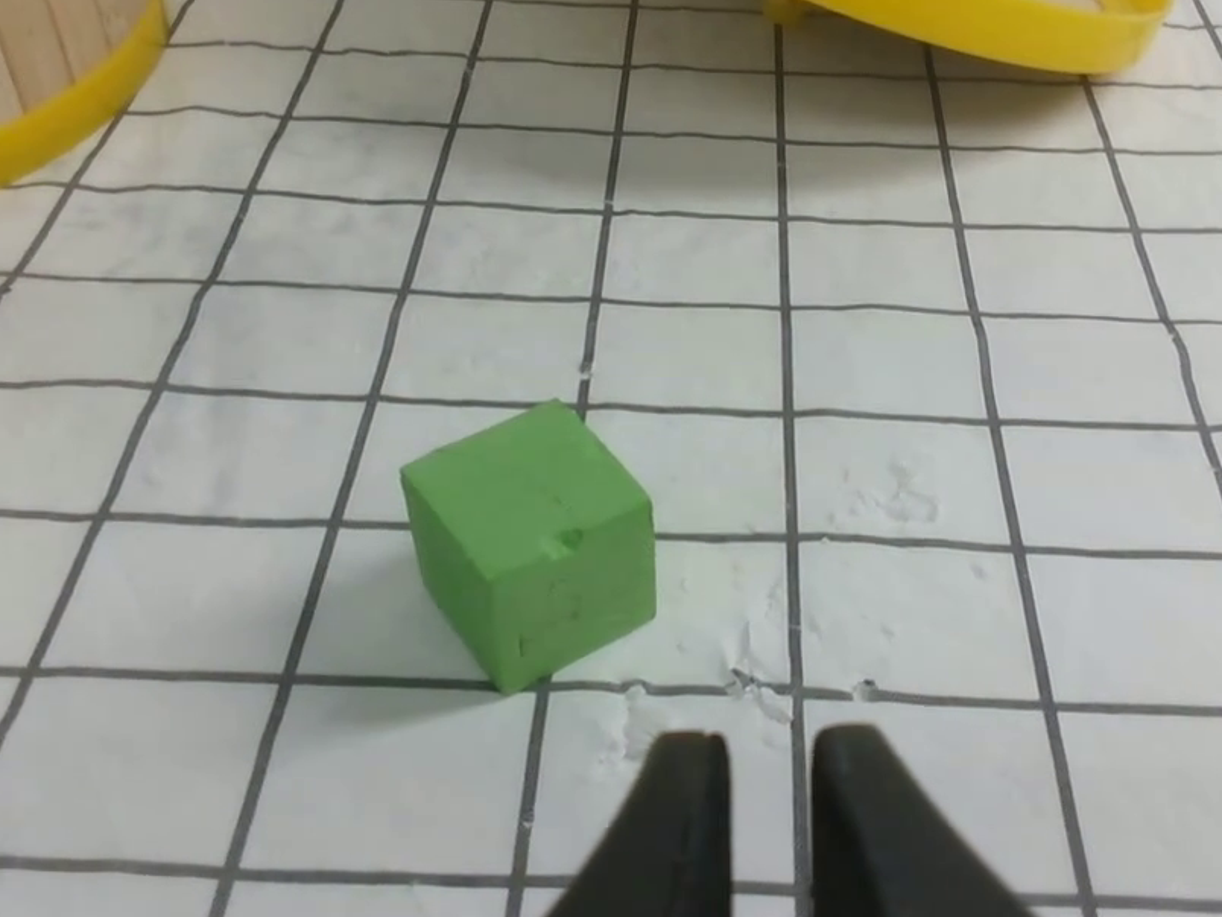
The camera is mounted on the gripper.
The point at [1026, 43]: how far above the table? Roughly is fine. roughly 4 cm
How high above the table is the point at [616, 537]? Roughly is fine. roughly 3 cm
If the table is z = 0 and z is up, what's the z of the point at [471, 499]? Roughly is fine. roughly 4 cm
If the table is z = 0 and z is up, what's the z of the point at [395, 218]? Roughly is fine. roughly 0 cm
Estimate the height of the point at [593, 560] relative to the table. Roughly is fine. roughly 3 cm
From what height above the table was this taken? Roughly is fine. roughly 21 cm
